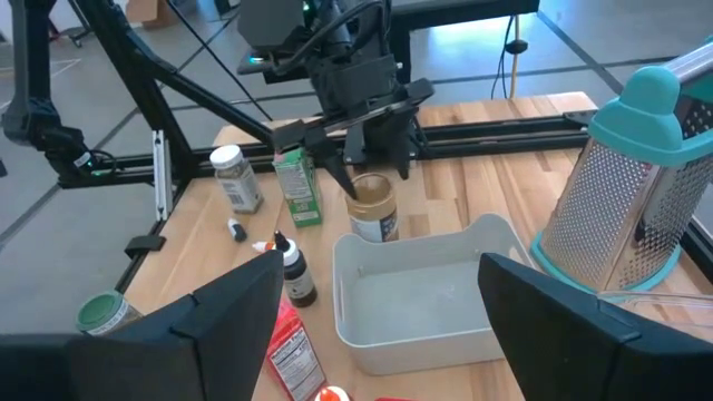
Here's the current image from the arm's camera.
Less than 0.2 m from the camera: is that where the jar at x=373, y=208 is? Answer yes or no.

no

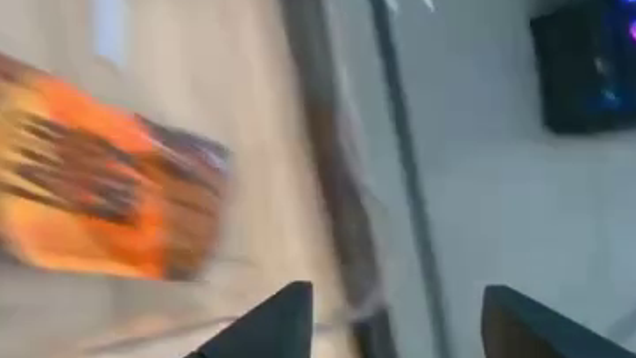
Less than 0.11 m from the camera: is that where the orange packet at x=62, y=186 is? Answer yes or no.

no

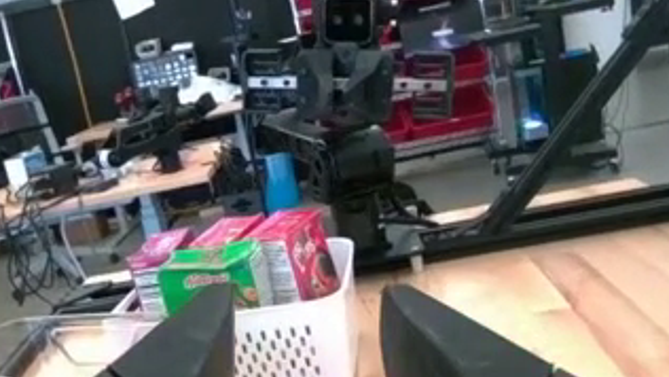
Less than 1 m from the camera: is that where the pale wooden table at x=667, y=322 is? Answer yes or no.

yes

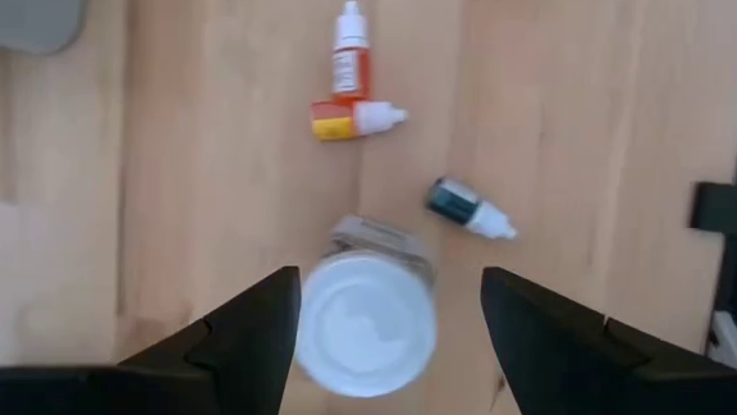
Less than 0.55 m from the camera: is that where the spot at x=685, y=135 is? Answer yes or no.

yes

